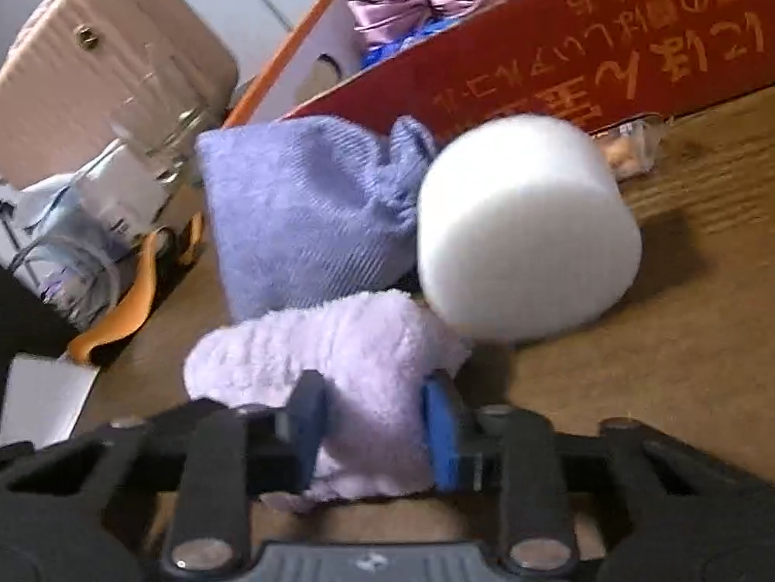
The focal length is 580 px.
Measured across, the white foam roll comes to 6 cm.
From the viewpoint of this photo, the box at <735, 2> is 15 cm away.
